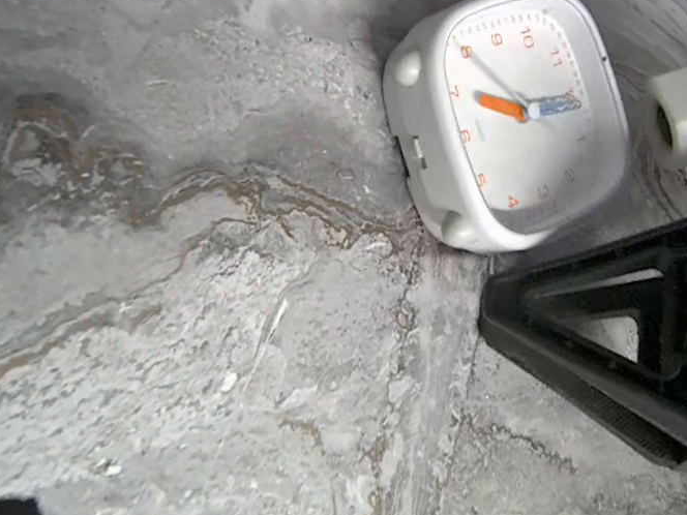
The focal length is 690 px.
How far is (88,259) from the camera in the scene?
7.96 inches

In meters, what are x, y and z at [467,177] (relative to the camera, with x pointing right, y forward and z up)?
(0.045, 0.250, 0.029)

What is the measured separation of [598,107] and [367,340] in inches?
5.37

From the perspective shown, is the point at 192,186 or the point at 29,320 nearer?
the point at 29,320

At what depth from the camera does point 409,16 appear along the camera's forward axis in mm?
282

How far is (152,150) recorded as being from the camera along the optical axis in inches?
8.45

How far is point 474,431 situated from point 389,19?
6.28 inches

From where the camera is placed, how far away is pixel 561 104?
0.277m

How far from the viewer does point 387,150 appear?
0.888 feet

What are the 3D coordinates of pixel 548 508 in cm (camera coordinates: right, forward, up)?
(8.8, 30.8, -9.7)

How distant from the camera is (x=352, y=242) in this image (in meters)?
0.257

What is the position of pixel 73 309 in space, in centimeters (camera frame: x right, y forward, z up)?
(-7.4, 19.9, -1.2)

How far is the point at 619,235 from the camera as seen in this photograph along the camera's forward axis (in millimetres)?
359

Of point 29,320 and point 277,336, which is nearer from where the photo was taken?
point 29,320

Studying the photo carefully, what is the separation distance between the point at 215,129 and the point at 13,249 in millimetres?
69

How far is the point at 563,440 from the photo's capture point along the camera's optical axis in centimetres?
31.7

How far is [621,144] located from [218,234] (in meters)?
0.178

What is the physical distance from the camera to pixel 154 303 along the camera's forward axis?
21.2 centimetres

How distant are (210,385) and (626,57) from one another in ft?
0.972

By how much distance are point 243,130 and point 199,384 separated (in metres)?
0.077
